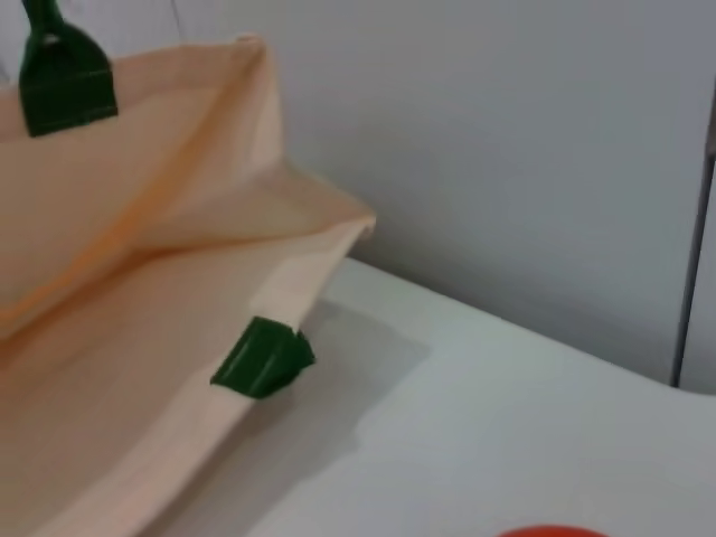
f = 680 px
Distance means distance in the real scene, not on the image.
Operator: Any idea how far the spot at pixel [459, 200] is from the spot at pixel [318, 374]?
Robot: Straight line: 135 millimetres.
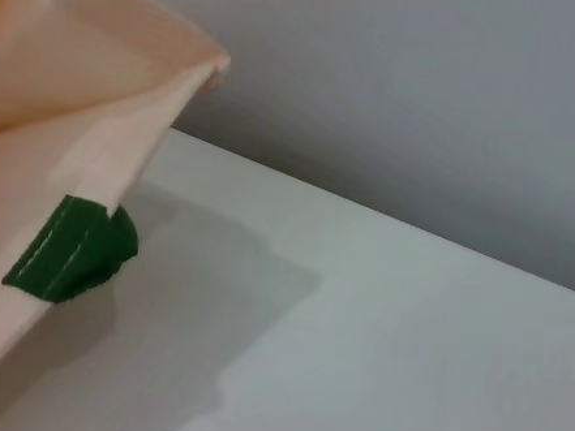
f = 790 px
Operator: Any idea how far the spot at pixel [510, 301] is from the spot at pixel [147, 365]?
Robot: Straight line: 141 millimetres.
